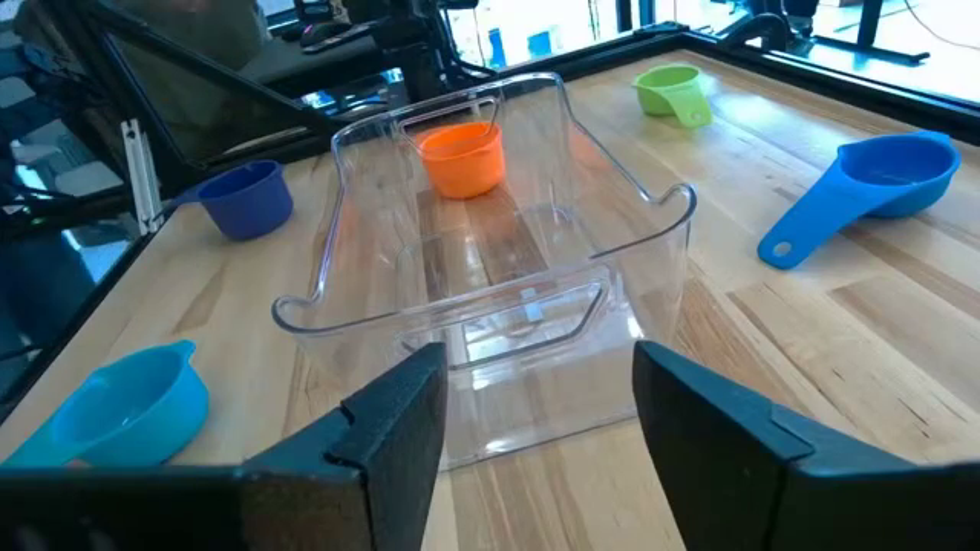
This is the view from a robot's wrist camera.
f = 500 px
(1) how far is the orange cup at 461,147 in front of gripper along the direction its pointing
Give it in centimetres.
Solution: 39.6
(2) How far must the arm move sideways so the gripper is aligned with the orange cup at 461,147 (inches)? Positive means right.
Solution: -1.9
